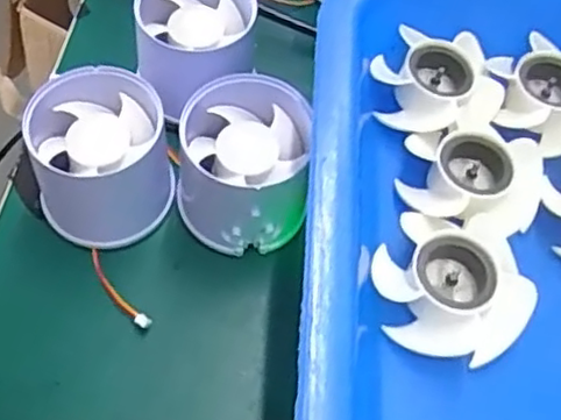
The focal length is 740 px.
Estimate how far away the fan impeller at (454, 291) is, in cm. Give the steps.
Edge pixels: (373, 287), (535, 287)
Actual size: about 4.8 cm
Apparent size = 535 - 373 = 162 px
Distance from the camera = focal length * actual size / apparent size = 740 * 4.8 / 162 = 21.9 cm
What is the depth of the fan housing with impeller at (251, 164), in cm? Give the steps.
Edge pixels: (241, 74), (241, 256)
Actual size: about 7.3 cm
Apparent size = 256 - 74 = 182 px
Distance from the camera = focal length * actual size / apparent size = 740 * 7.3 / 182 = 29.7 cm
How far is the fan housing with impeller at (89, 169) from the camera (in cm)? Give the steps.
Edge pixels: (100, 65), (100, 250)
Actual size: about 7.4 cm
Apparent size = 250 - 65 = 185 px
Distance from the camera = focal length * actual size / apparent size = 740 * 7.4 / 185 = 29.6 cm
